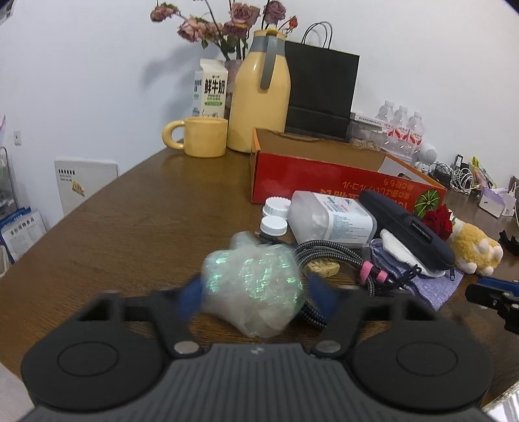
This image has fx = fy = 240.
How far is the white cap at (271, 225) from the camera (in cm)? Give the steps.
Actual size ≈ 2.9 cm
Edges: (260, 223), (287, 228)
Apparent size = √((287 − 260)² + (228 − 223)²) = 27 px
Depth = focal length × actual size / apparent size = 240 × 2.9 / 27 = 25.8 cm
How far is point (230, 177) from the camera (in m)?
0.40
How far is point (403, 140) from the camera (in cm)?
69.2
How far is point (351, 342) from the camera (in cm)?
6.1
